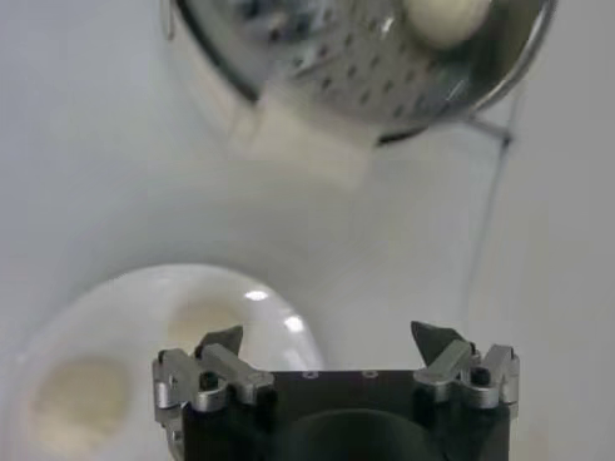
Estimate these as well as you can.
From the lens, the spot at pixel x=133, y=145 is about 41 cm away.
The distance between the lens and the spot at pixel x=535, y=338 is 59 cm.
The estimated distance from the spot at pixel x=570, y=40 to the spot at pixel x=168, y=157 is 60 cm.
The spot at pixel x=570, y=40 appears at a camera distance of 61 cm.
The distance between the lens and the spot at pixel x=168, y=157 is 42 cm.
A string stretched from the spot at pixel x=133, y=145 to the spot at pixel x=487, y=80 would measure 33 cm.
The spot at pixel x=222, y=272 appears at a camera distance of 42 cm.
